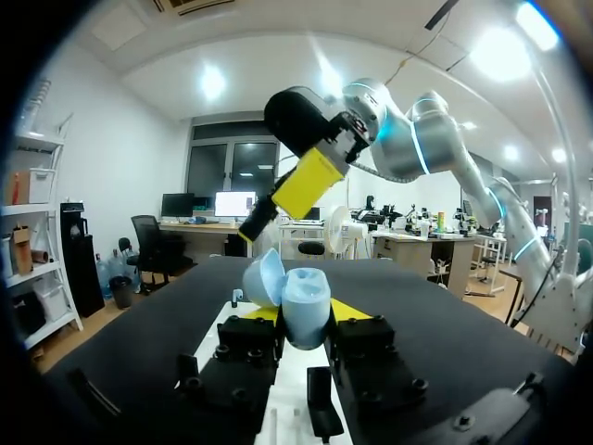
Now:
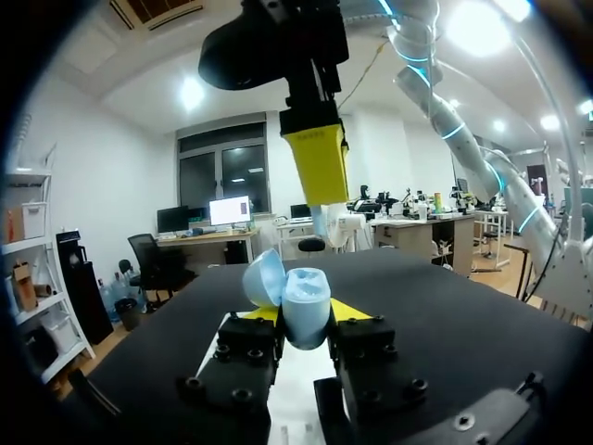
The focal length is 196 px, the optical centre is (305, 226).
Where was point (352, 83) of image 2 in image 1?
hidden
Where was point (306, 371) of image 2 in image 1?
[298, 361]
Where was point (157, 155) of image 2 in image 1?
[169, 139]
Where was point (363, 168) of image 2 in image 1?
[372, 178]
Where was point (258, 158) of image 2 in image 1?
[269, 156]
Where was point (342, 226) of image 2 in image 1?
[344, 233]
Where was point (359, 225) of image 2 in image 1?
[360, 235]
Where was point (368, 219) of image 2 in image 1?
[370, 229]
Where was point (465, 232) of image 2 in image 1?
[464, 254]
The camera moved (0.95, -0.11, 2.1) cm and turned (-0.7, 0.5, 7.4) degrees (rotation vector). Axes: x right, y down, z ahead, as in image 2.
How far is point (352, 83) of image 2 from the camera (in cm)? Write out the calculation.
Same point in image 1: hidden, so can't triangulate
Estimated depth ≈ 198.5 cm
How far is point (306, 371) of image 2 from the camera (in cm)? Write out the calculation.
Same point in image 1: (298, 361)
Lens distortion: too large to triangulate
Estimated depth ≈ 16.3 cm
